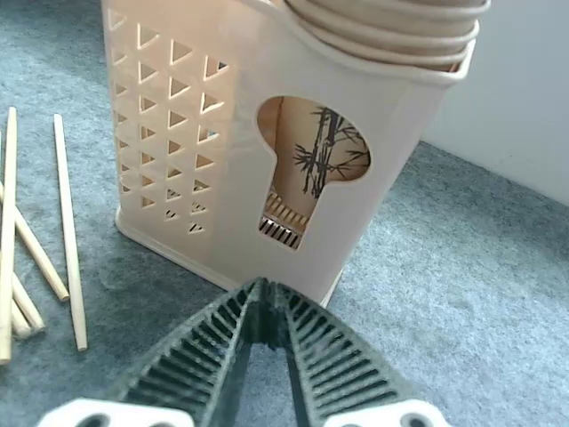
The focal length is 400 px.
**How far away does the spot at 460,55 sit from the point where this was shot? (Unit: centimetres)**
About 13.2 cm.

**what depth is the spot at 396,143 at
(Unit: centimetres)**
About 14.5 cm.

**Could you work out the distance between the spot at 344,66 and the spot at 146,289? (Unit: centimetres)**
About 16.1 cm.

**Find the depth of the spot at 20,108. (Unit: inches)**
About 11.8 in.

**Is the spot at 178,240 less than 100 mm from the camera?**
No.

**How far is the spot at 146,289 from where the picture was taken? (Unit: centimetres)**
About 22.2 cm.

